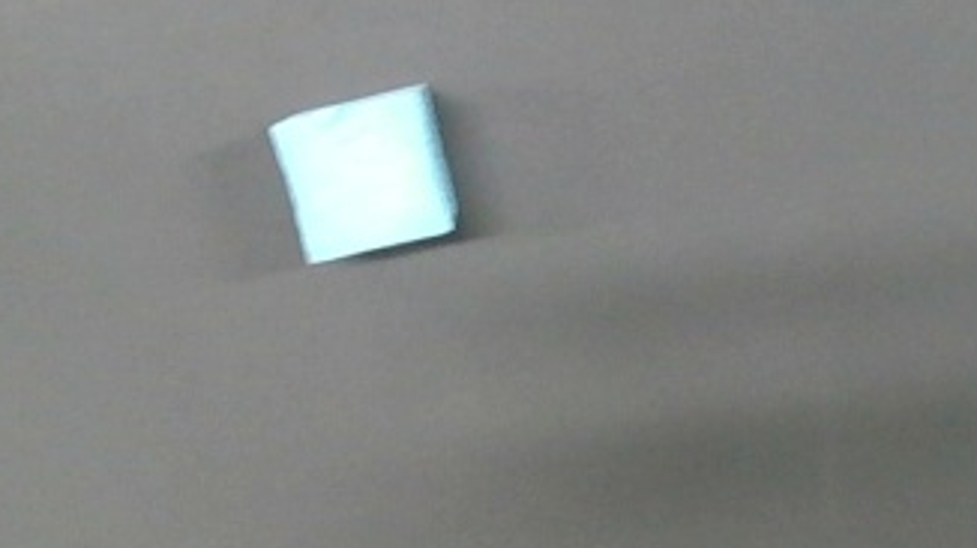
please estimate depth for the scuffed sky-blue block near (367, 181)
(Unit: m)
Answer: 0.476 metres
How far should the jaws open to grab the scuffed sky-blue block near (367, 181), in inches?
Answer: 2.5 inches
